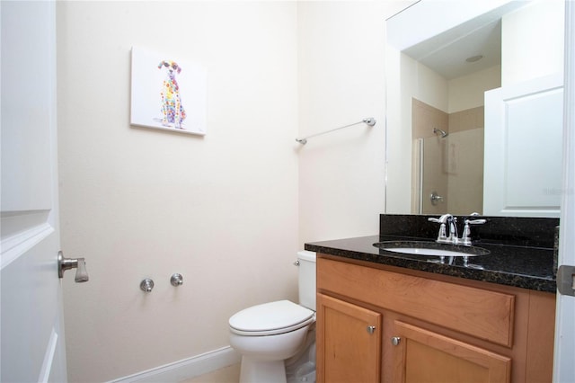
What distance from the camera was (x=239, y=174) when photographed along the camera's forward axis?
5.93ft

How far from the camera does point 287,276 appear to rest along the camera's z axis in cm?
201

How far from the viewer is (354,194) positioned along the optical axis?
1.66 m

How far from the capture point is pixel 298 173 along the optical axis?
6.82 feet

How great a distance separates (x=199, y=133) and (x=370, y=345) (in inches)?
54.6

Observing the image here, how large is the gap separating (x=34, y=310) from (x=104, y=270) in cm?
122

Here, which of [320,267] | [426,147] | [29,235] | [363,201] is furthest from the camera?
[363,201]

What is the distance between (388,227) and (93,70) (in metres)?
1.70

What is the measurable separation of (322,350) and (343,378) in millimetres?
127

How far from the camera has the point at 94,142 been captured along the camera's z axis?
1.36m

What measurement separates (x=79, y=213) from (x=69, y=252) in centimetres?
18

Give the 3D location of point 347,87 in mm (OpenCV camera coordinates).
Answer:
(374, -649, 1704)

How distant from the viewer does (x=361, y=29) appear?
1625 mm

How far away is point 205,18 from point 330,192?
1.34 metres

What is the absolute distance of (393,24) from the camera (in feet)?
4.78

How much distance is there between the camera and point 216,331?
169 cm

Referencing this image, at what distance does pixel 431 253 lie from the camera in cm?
115

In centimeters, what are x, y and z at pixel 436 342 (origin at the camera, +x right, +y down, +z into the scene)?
(41, 42, 76)

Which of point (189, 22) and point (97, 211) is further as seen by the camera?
point (189, 22)

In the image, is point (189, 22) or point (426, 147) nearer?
point (426, 147)

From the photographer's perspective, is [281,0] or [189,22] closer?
[189,22]

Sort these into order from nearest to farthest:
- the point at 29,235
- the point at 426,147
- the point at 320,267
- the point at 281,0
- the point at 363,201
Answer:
the point at 29,235 < the point at 320,267 < the point at 426,147 < the point at 363,201 < the point at 281,0

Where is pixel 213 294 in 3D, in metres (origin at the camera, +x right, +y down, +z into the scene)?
(-0.46, 0.64, 1.68)
